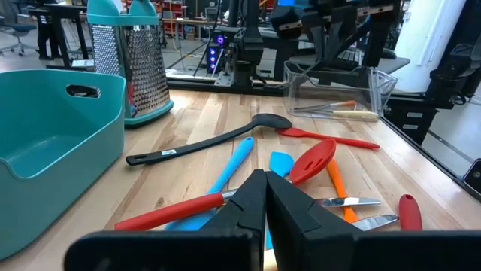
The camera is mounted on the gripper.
Operator: After mirroring the image left-to-right, on which side of the gripper, left or right, would the black ladle sit?
Robot: Left.
Operator: Which way should the gripper move sideways to bump into the black ladle, right or left, from the camera's view?
Robot: Right.
